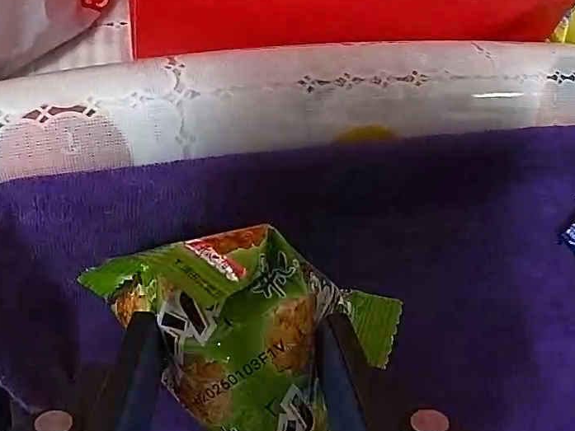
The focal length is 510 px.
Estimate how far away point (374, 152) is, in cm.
16.4
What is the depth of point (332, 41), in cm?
20.8
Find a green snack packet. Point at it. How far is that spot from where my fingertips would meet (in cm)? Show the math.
Where the fingertips would meet: at (236, 330), depth ≈ 13.1 cm
Green snack packet: at (235, 304), depth ≈ 11.0 cm
Forward = object depth - fingertip depth = 11.0 - 13.1 = -2.1 cm
Right of the fingertips ≈ 0.0 cm
Down from the fingertips ≈ -1.1 cm
Total distance = sqrt(forward^2 + right^2 + down^2) = sqrt((-2.1)^2 + 0.0^2 + (-1.1)^2) = 2.4 cm
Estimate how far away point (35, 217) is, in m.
0.134
